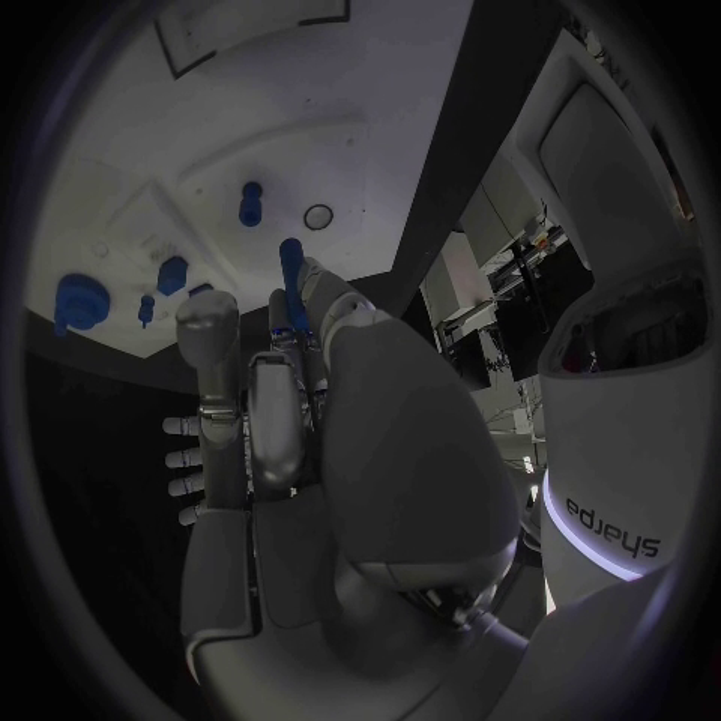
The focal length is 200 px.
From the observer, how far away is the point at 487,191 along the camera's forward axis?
2.478ft

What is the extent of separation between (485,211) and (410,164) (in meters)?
1.04

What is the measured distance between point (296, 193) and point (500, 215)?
3.442 feet

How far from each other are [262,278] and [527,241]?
1140 mm

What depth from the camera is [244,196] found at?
0.10 metres

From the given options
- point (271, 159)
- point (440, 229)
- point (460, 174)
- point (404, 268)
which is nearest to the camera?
point (271, 159)

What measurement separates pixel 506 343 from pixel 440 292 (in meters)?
0.57

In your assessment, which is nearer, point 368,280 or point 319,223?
point 319,223

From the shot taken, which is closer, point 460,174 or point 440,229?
point 460,174

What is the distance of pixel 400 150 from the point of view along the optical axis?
0.11 metres

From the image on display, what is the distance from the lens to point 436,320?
147.5cm

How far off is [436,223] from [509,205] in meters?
0.88

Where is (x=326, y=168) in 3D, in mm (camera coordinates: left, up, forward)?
(18, 96, 105)

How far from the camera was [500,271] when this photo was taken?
95.5 centimetres

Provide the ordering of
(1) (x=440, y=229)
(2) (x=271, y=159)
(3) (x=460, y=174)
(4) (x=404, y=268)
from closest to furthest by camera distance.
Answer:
1. (2) (x=271, y=159)
2. (3) (x=460, y=174)
3. (1) (x=440, y=229)
4. (4) (x=404, y=268)

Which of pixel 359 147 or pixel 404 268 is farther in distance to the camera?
pixel 404 268

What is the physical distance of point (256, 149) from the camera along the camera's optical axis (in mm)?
79

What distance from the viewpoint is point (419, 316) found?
1437 mm

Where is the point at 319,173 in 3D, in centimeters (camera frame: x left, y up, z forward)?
(2.3, 9.4, 10.7)

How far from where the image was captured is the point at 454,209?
0.18 m

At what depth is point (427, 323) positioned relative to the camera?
1.45m

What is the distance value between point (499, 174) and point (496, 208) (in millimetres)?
135

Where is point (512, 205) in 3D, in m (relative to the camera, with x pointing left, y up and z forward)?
(-0.703, 0.554, 0.639)
